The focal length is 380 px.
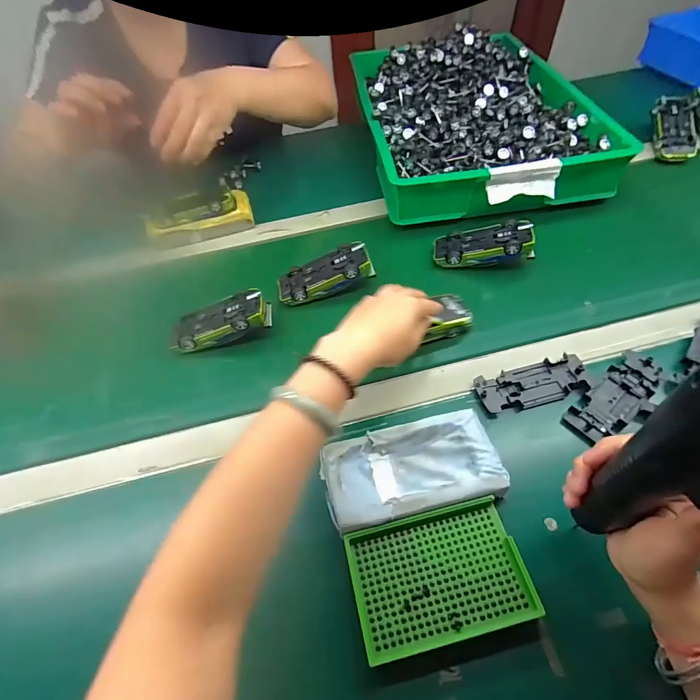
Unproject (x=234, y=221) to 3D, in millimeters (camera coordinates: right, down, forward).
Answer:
(-185, -205, 611)

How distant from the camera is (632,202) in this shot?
2.054 feet

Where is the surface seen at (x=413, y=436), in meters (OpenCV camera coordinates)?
(0.061, 0.084, 0.371)

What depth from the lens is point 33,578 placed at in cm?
60.8

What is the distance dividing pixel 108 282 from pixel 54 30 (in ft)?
1.569

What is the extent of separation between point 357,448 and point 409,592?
0.125m

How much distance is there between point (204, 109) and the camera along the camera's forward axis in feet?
1.635

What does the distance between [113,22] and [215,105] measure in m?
0.348

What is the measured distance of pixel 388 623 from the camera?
0.302 metres

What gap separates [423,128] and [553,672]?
0.708 metres

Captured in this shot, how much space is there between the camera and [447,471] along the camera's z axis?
36.0cm

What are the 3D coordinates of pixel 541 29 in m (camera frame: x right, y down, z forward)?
(0.697, -1.166, 1.395)

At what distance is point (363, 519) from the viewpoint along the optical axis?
0.331 m

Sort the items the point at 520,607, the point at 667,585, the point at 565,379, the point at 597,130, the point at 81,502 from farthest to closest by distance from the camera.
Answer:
the point at 81,502
the point at 597,130
the point at 565,379
the point at 520,607
the point at 667,585

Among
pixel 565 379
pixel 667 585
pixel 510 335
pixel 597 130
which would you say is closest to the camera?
pixel 667 585

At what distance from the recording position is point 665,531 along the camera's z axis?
21.9 cm

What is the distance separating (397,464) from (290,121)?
555 mm

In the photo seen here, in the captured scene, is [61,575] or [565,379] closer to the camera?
[565,379]

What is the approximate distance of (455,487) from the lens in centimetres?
34.1

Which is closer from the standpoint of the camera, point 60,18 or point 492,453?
point 492,453

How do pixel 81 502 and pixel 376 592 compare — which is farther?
pixel 81 502

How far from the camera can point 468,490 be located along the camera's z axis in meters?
0.336

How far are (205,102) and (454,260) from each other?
38.8 cm
